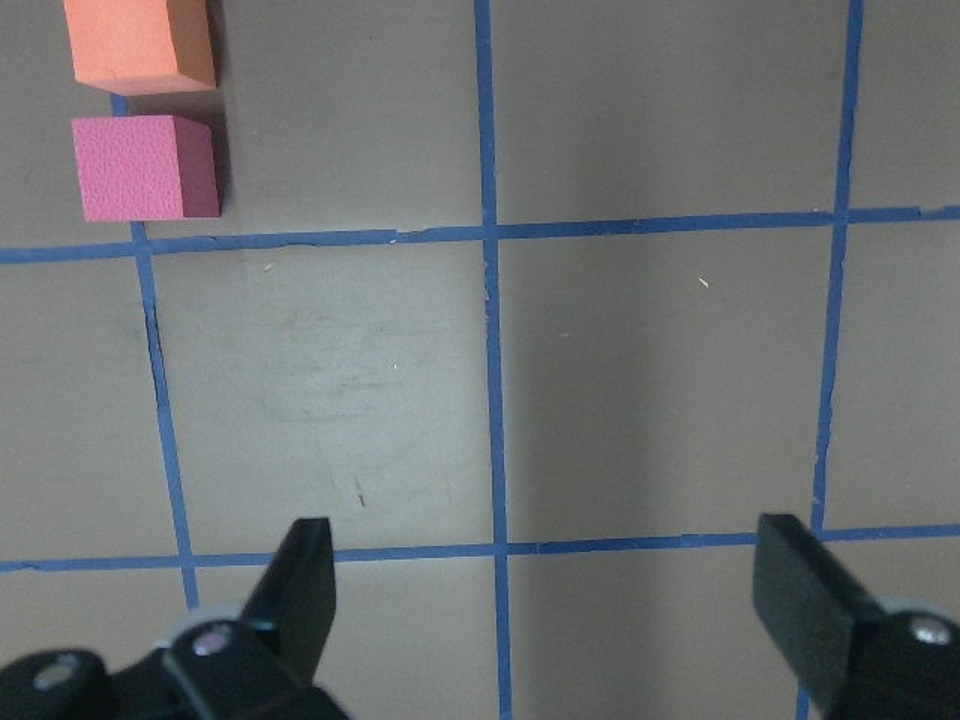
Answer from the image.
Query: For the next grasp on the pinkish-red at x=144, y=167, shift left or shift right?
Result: I'm going with left.
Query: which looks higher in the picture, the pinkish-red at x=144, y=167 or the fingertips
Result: In the picture, the pinkish-red at x=144, y=167 appears higher than the fingertips.
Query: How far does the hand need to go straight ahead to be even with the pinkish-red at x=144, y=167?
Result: 10.8 in forward.
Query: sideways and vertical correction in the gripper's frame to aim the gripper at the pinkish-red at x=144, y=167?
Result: Move the gripper 8.8 in left and 3.8 in up.
